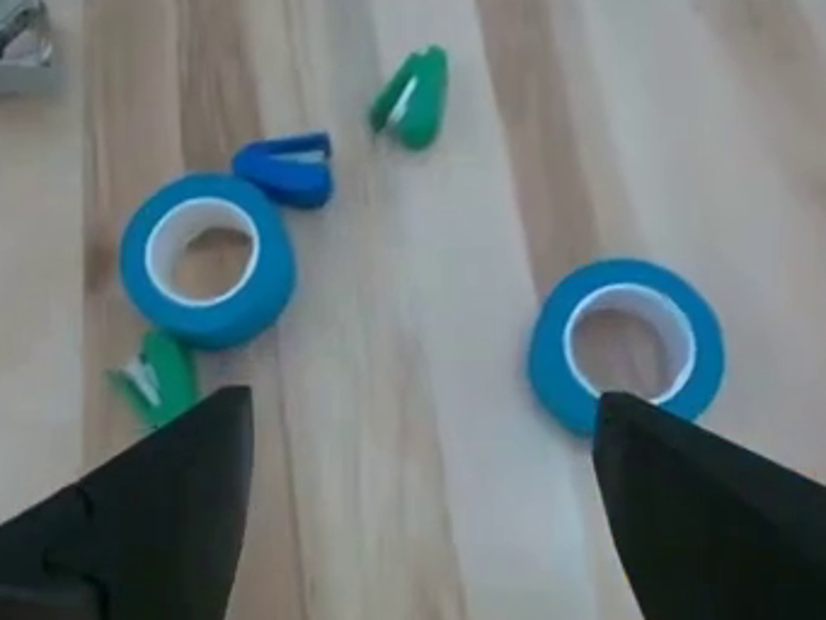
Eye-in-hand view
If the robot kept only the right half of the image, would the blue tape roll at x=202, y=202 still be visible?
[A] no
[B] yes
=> A
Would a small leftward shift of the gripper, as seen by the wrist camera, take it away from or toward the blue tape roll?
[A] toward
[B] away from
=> A
